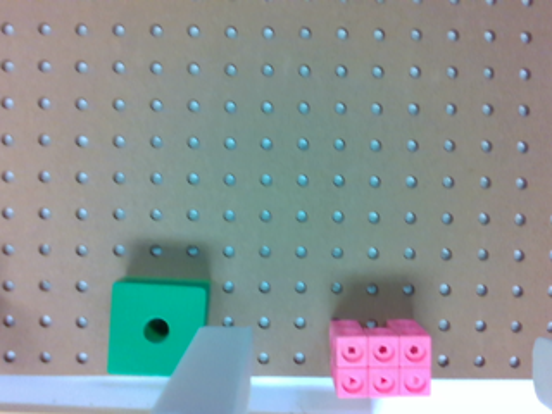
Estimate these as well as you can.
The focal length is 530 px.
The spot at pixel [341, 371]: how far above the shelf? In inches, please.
1.6 in.
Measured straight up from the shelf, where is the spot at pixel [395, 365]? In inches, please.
1.6 in.
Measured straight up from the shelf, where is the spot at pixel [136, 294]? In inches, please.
1.2 in.
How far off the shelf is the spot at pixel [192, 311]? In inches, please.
1.2 in.
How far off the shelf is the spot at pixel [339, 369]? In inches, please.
1.6 in.
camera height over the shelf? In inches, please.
14.5 in.
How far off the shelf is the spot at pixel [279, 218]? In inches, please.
0.0 in.
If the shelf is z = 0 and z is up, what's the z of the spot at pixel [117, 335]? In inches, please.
1.1 in.
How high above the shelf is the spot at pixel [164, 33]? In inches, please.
0.0 in.
